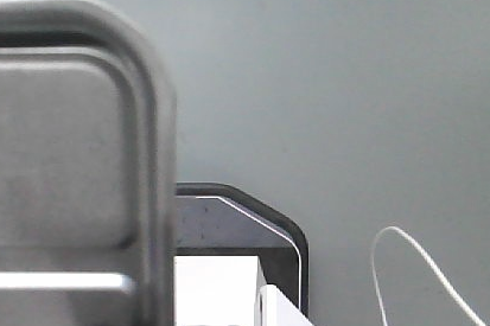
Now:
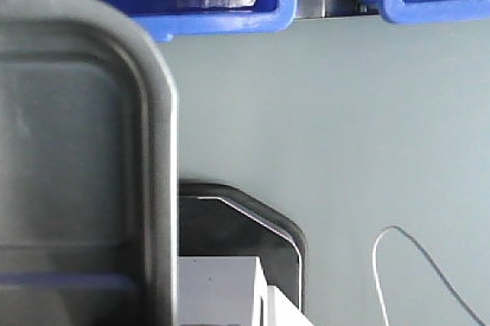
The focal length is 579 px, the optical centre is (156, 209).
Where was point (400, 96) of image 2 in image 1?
[399, 95]
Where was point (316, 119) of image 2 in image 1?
[314, 118]
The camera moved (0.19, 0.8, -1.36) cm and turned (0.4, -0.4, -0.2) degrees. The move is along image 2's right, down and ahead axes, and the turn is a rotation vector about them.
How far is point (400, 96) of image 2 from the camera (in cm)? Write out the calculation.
In image 1: (399, 95)
Lens distortion: small
Corrected for the turn = (399, 95) rotated by (-0.4, 0.4, 0.2) degrees = (404, 100)
Shift in x = 404 - 400 = 4 px, too small to triangulate
Depth by eye ≈ 92.1 cm
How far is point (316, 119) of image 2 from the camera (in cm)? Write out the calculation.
In image 1: (314, 118)
Lens distortion: small
Corrected for the turn = (314, 118) rotated by (-0.4, 0.4, 0.2) degrees = (318, 123)
Shift in y = 123 - 119 = 4 px, too small to triangulate
Depth by eye ≈ 94.5 cm
